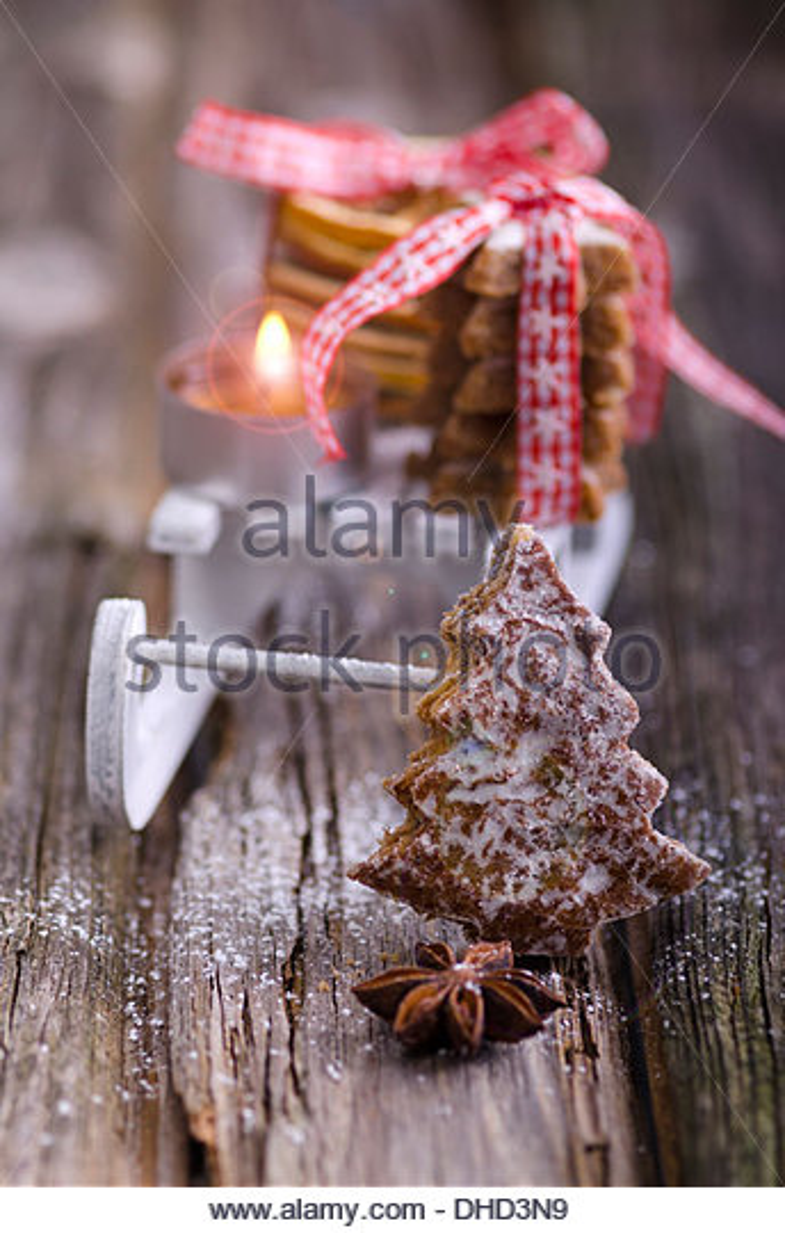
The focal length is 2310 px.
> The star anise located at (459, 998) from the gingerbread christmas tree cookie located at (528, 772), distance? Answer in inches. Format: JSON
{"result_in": 1.4}
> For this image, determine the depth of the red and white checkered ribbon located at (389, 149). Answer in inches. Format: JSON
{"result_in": 17.7}
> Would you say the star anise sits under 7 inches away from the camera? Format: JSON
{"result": false}
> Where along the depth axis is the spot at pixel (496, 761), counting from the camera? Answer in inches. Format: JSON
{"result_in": 13.7}
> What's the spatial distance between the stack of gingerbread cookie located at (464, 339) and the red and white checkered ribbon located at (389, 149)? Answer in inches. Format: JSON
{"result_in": 2.6}
